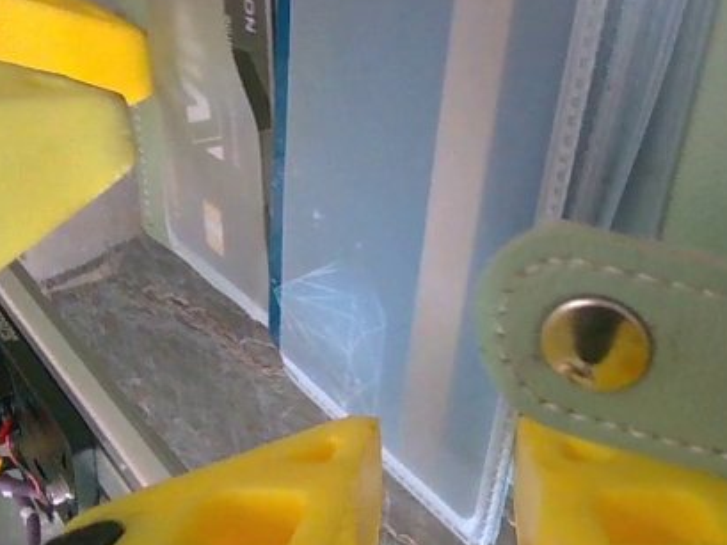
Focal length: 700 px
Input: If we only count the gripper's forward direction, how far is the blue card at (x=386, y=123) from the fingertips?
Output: About 2.2 cm.
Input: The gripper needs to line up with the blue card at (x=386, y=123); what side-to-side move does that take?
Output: 0.9 cm left.
